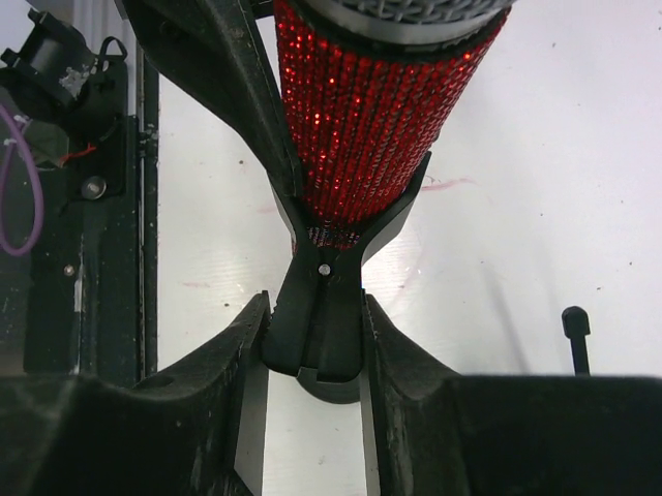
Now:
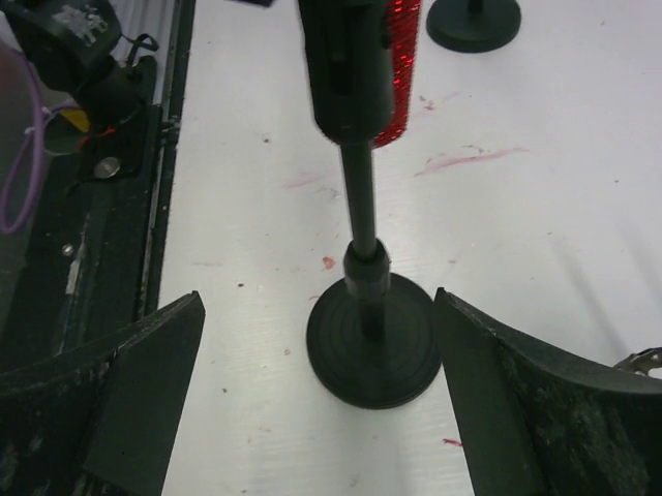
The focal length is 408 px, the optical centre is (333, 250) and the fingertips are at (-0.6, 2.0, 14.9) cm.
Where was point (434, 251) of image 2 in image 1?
[388, 277]
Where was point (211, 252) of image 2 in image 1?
[198, 273]
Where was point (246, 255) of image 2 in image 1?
[229, 277]
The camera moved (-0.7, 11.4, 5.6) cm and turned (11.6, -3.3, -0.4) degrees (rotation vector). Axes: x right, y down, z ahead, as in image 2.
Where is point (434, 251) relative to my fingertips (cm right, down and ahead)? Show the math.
Same point in image 1: (388, 277)
Lens distortion: small
Corrected for the turn = (388, 277) rotated by (-11.6, 3.3, 0.4) degrees = (414, 363)
Parallax in y = 363 - 251 = 112 px
Pixels from centre = 363 - 250 = 113 px
Depth = (focal length * move down - pixels from centre * move ahead) / parallax = (408 * 11.4 - 113 * 5.6) / 112 = (4651.2 - 632.8) / 112 = 4018.4 / 112 = 35.9 cm
Right of the camera = (x - centre x) * depth / focal length = (434 - 333) * 35.9 / 408 = 8.9 cm
Down from the camera = (y - centre y) * depth / focal length = (251 - 250) * 35.9 / 408 = 0.1 cm
Offset = (right, down, depth) - fingertips = (8.9, 0.1, 35.9) - (-0.6, 2.0, 14.9) = (9.5, -1.9, 21.0) cm
Between the fingers? no
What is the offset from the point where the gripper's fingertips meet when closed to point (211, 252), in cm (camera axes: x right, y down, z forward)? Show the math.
Same point in image 1: (198, 273)
Lens distortion: small
Corrected for the turn = (198, 273) rotated by (-11.6, 3.3, 0.4) degrees = (219, 356)
Parallax in y = 356 - 252 = 104 px
Pixels from centre = 356 - 250 = 106 px
Depth = (focal length * move down - pixels from centre * move ahead) / parallax = (408 * 11.4 - 106 * 5.6) / 104 = (4651.2 - 593.6) / 104 = 4057.6 / 104 = 39.0 cm
Right of the camera = (x - centre x) * depth / focal length = (211 - 333) * 39.0 / 408 = -11.7 cm
Down from the camera = (y - centre y) * depth / focal length = (252 - 250) * 39.0 / 408 = 0.2 cm
Offset = (right, down, depth) - fingertips = (-11.7, 0.2, 39.0) - (-0.6, 2.0, 14.9) = (-11.1, -1.8, 24.1) cm
Between the fingers? no
